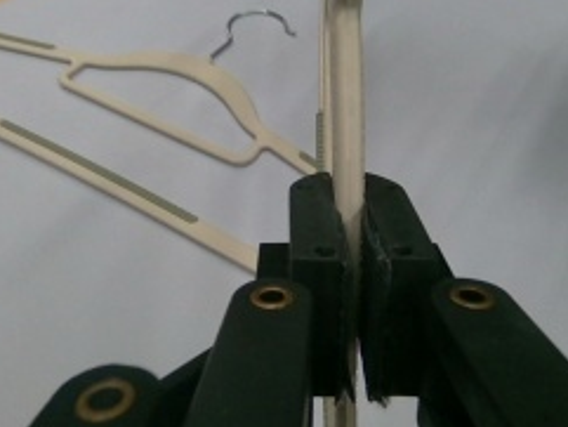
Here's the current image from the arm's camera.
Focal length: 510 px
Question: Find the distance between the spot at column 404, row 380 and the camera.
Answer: approximately 0.078 metres

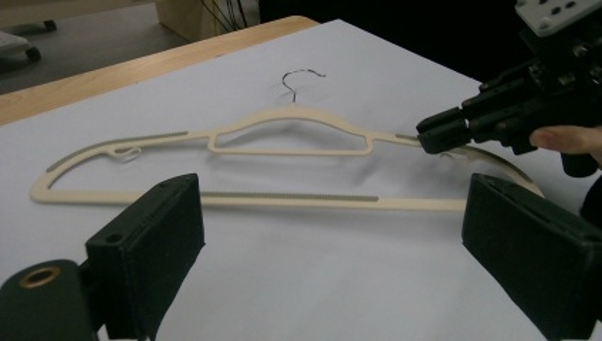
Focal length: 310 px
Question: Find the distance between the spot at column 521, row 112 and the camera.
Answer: approximately 0.228 metres

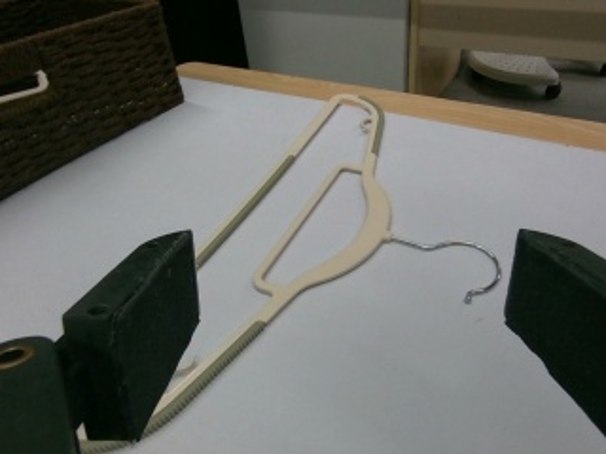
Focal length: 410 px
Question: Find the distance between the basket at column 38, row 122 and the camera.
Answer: approximately 0.401 metres

